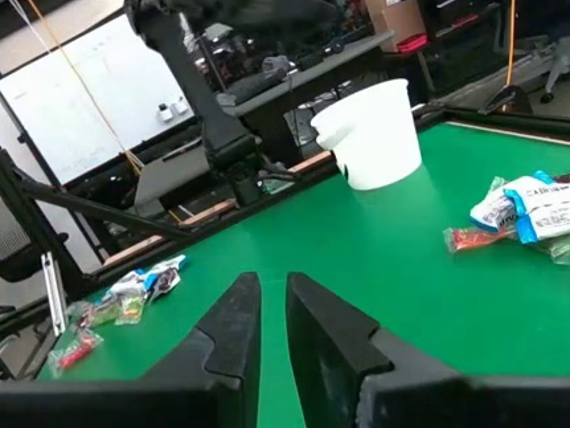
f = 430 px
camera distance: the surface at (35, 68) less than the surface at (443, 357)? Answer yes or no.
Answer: no
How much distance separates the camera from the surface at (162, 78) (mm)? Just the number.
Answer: 3278
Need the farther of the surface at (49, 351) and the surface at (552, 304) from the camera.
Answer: surface at (49, 351)
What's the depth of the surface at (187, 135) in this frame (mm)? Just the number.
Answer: 3441
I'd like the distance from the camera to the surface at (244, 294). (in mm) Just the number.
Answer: 89
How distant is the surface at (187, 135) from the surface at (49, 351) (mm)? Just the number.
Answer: 2988
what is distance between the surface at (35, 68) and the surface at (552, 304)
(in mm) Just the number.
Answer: 3650
